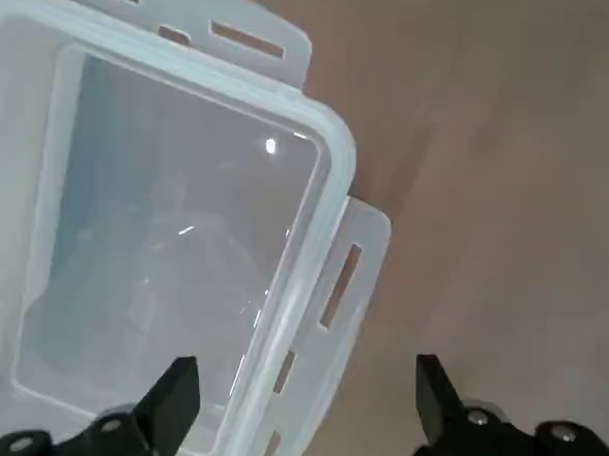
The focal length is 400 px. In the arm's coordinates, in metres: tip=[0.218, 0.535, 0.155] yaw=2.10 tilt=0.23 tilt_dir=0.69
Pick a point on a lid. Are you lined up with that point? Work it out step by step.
Lid: at (173, 187)
Where the gripper would land: (313, 250)
Error right in the image ≈ -0.096 m
Error up in the image ≈ 0.032 m
Image right, in the arm's axes = (cos(yaw), sin(yaw)) = (cos(2.10), sin(2.10)) = (-0.505, 0.863)
Image up, in the arm's axes = (-sin(yaw), cos(yaw)) = (-0.863, -0.505)
Move = error right × image right + error up × image up = -0.096 × (-0.505, 0.863) + 0.032 × (-0.863, -0.505) = (0.021, -0.099) m
New position = tip + move = (0.218, 0.535) + (0.021, -0.099) = (0.239, 0.436) m
Length of the move = √(0.021² + (-0.099)²) = 0.101 m
Lined up (within 0.02 m)? 0.101 ≥ 0.02, so no
